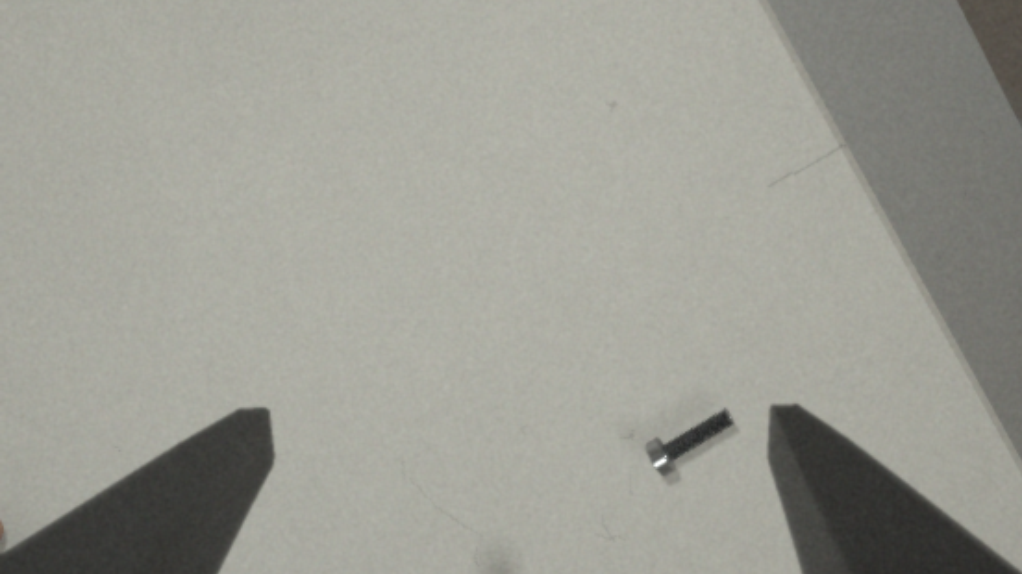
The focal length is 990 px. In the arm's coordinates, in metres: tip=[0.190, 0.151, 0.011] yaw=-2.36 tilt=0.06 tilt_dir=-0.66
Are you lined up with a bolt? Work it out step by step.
Bolt: at (685, 441)
Going straight down, the gripper lands at: (547, 264)
Gap right in the image: about 0.034 m
Gap up in the image: about -0.044 m
Image right, in the arm's axes = (cos(yaw), sin(yaw)) = (cos(-2.36), sin(-2.36)) = (-0.710, -0.704)
Image up, in the arm's axes = (-sin(yaw), cos(yaw)) = (0.704, -0.710)
Move = gap right * image right + gap up * image up = 0.034 * (-0.710, -0.704) + (-0.044) * (0.704, -0.710) = (-0.055, 0.007) m
Target = tip + move = (0.190, 0.151) + (-0.055, 0.007) = (0.135, 0.158) m
Length of the move = sqrt((-0.055)^2 + 0.007^2) = 0.055 m
Lined up (within 0.02 m)? 0.055 >= 0.02, so no
